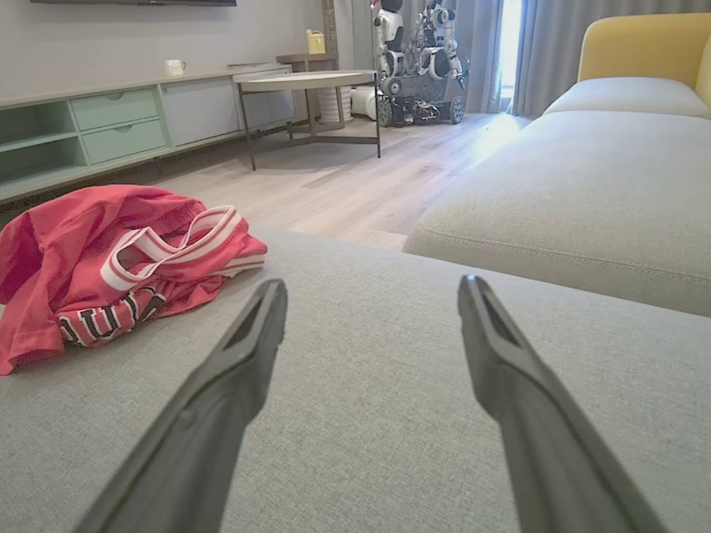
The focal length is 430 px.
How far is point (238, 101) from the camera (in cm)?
258.3
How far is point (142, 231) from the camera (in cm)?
39.9
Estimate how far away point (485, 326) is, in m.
0.088
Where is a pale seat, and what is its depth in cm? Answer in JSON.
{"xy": [636, 98], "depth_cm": 162.2}
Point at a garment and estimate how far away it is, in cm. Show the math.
Pixel: (117, 256)
Endpoints: (56, 198), (112, 339)
Span in the image = sqrt((112 - 56)**2 + (339 - 198)**2) = 152 px
Actual span ~ 13.7 cm
Depth = focal length * actual span / span in the image = 430 * 13.7 / 152 = 38.8 cm
